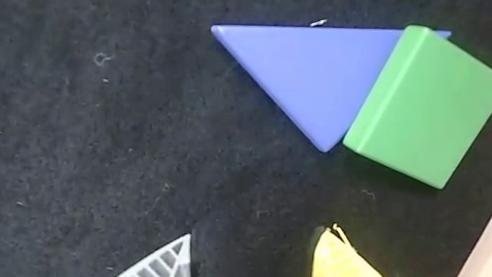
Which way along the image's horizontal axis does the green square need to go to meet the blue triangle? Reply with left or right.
left
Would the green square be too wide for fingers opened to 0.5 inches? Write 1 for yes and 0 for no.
1
